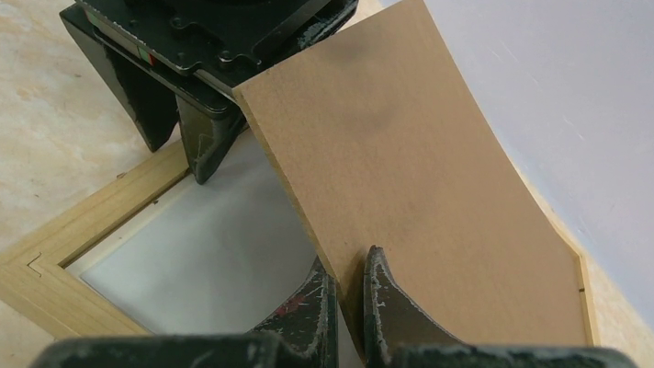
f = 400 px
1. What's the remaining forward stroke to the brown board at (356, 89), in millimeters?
83
